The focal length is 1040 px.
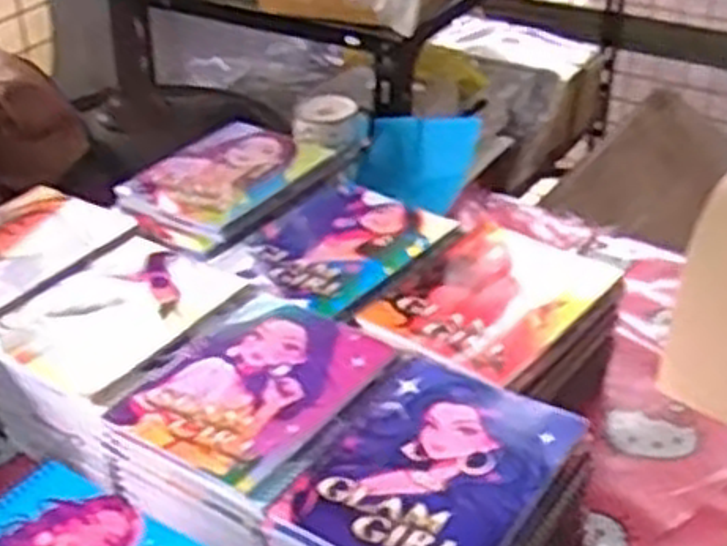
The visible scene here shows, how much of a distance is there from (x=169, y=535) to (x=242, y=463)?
0.319 feet

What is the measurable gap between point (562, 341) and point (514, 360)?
0.051m

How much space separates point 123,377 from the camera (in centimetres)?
82.5

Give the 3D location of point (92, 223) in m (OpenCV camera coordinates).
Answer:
(-0.271, -0.050, 1.026)

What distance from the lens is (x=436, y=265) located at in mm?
951

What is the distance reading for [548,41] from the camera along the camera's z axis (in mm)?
2035

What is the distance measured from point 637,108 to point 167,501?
1507mm

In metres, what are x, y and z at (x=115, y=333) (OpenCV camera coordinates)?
(-0.210, 0.052, 0.873)

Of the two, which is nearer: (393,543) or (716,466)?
(393,543)

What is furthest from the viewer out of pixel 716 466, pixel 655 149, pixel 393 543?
pixel 655 149

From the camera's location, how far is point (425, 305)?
2.959 ft

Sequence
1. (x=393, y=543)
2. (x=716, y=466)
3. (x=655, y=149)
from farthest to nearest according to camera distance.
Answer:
(x=655, y=149)
(x=716, y=466)
(x=393, y=543)

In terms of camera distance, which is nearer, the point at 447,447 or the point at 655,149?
the point at 447,447

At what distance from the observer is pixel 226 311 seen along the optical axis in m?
0.901

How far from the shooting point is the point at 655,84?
6.621 feet

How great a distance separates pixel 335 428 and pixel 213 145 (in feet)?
1.542

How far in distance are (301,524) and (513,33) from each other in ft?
4.920

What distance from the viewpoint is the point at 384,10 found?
3.877 feet

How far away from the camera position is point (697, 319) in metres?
0.671

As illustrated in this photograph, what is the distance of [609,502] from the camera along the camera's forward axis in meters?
0.855

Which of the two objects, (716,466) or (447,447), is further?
(716,466)

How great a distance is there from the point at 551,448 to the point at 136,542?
0.296m

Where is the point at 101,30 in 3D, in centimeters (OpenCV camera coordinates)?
(-38.1, -35.1, 149.2)
